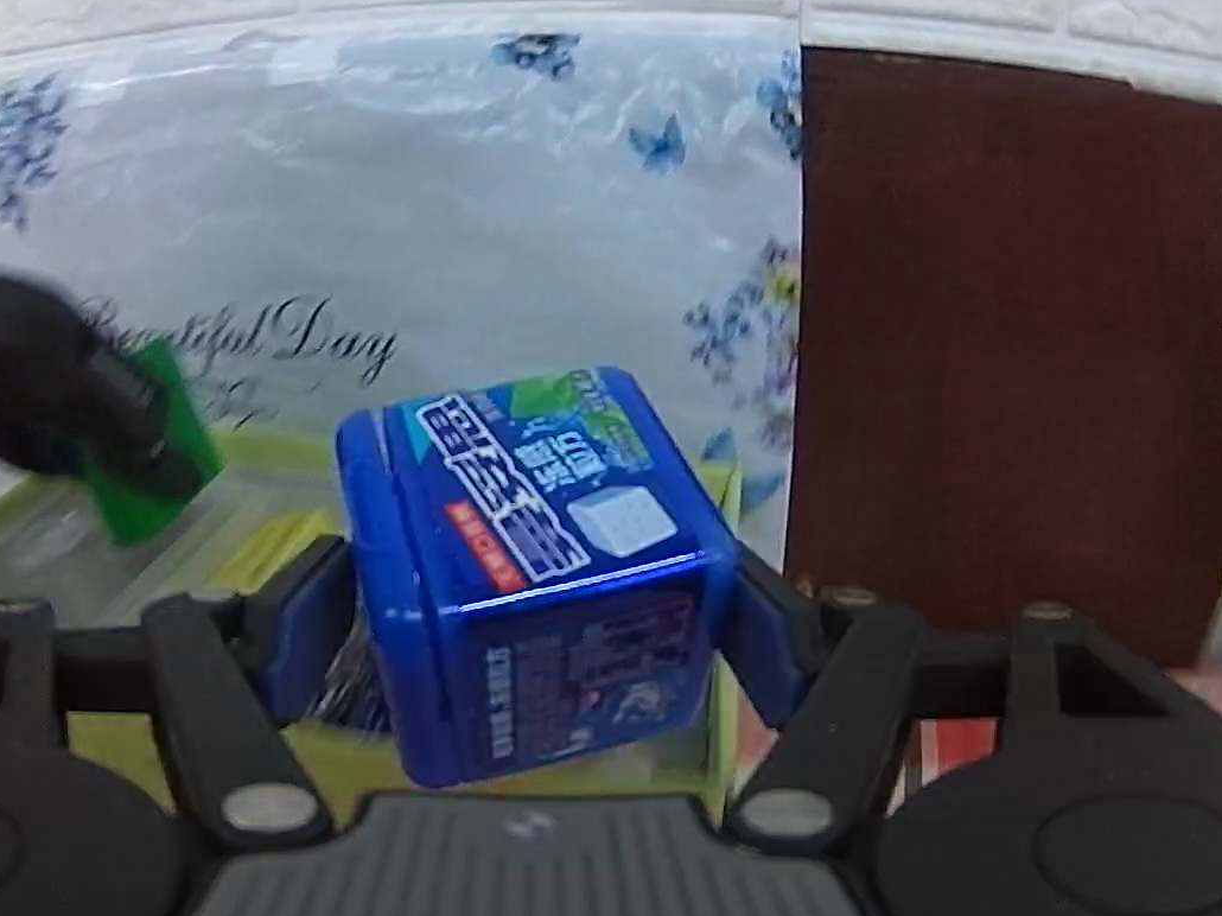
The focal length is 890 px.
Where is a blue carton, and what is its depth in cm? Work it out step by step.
Location: (540, 548)
Endpoints: (364, 610), (722, 523)
Span in pixels = sqrt((722 - 364)**2 + (610 - 523)**2) = 368 px
Physical span ~ 5.0 cm
Distance from the camera = focal length * physical span / span in pixels = 890 * 5.0 / 368 = 12.1 cm
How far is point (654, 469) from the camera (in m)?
0.126
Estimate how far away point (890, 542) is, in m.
0.317
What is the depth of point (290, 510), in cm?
33.4
